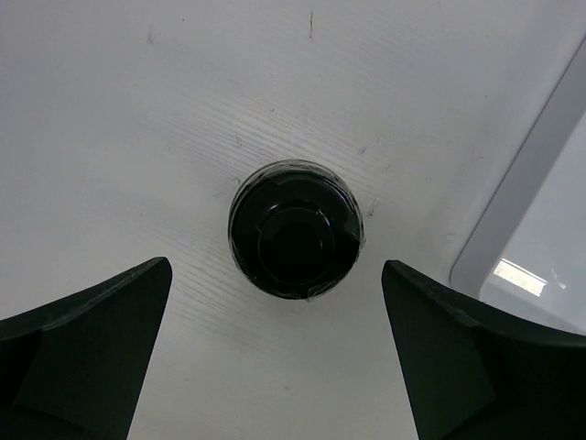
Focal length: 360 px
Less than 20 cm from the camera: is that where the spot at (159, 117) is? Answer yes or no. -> No
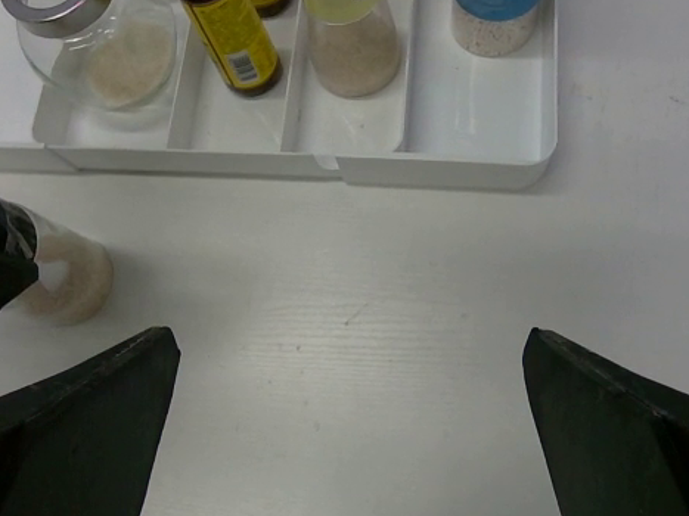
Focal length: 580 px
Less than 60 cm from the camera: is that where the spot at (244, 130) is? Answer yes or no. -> Yes
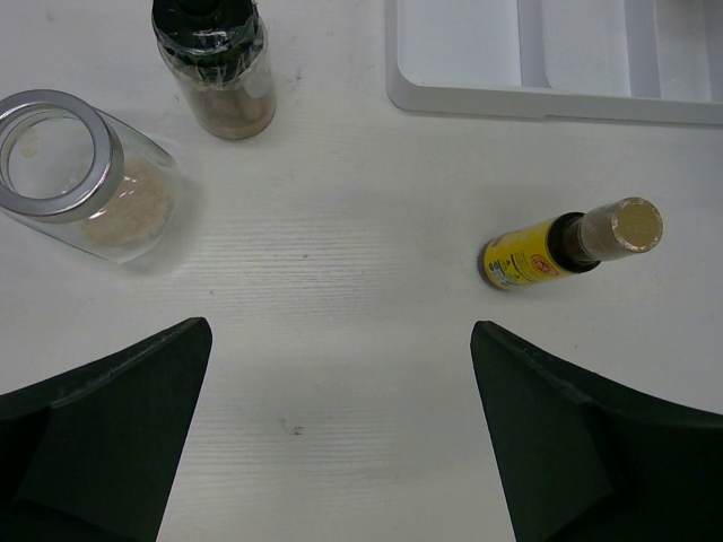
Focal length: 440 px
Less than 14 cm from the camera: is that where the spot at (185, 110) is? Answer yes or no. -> No
